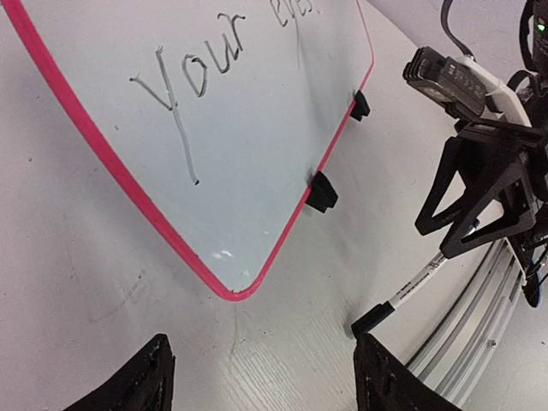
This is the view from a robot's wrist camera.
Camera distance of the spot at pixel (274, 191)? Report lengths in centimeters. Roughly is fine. 20 cm
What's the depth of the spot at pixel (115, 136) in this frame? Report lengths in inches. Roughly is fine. 4 in
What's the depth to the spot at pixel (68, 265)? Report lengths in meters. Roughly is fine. 0.18 m
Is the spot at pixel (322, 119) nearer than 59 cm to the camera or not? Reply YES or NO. YES
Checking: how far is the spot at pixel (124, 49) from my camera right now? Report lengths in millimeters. 104 mm
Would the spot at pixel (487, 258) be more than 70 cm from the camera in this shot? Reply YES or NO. NO
